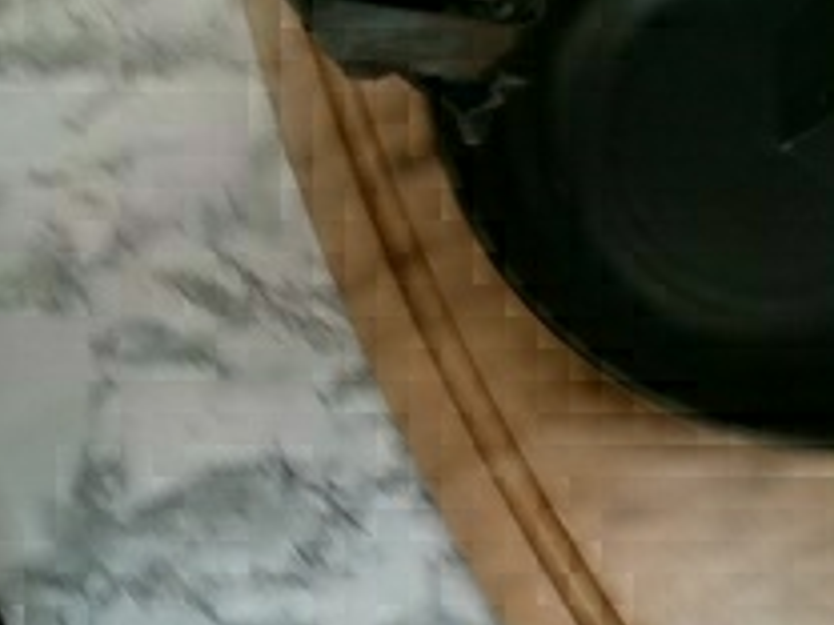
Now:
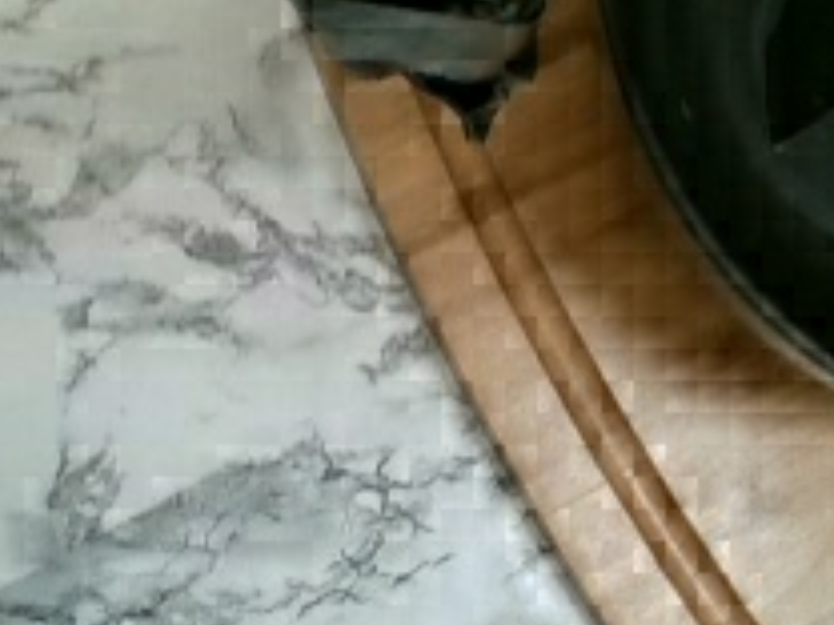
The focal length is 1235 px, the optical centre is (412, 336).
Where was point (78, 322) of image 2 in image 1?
[105, 352]
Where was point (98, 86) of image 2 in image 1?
[131, 173]
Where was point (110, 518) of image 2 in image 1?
[119, 510]
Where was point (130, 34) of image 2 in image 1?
[161, 134]
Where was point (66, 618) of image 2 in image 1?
[79, 588]
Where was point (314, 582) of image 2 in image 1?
[272, 569]
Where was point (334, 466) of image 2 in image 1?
[294, 475]
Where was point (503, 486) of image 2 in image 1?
[425, 497]
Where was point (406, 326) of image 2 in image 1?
[355, 364]
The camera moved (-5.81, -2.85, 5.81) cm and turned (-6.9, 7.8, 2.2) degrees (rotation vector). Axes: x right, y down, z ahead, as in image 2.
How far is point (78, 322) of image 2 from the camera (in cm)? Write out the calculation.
Match in image 1: (105, 352)
Lens distortion: small
Without the rotation = (105, 352) rotated by (6.9, -7.8, -2.2) degrees = (-85, 216)
Disparity in x = -85 - 78 = -163 px
Pixels from centre = -85 - 412 = -497 px
Depth = (focal length * move right - pixels from centre * move ahead) / disparity = (1235 * (-5.81) - (-497) * 5.81) / (-163) = (-7175.35 - (-2887.57)) / (-163) = -4287.78 / (-163) = 26.3 cm
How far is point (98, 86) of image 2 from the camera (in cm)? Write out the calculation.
Match in image 1: (131, 173)
Lens distortion: small
Without the rotation = (131, 173) rotated by (6.9, -7.8, -2.2) degrees = (-72, 23)
Disparity in x = -72 - 98 = -170 px
Pixels from centre = -72 - 412 = -484 px
Depth = (focal length * move right - pixels from centre * move ahead) / disparity = (1235 * (-5.81) - (-484) * 5.81) / (-170) = (-7175.35 - (-2812.04)) / (-170) = -4363.31 / (-170) = 25.7 cm
